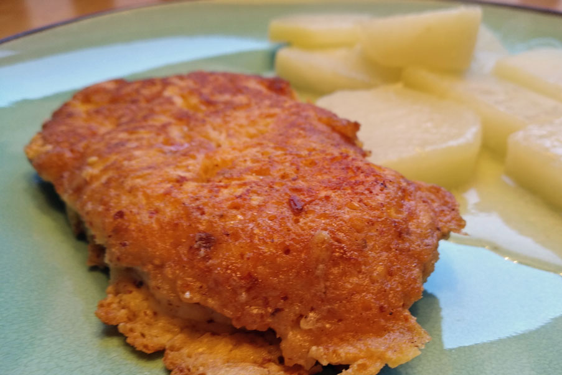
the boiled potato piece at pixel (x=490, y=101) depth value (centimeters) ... 26.1
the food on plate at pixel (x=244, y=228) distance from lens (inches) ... 6.8
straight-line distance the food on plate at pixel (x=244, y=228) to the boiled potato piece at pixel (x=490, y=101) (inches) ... 4.9
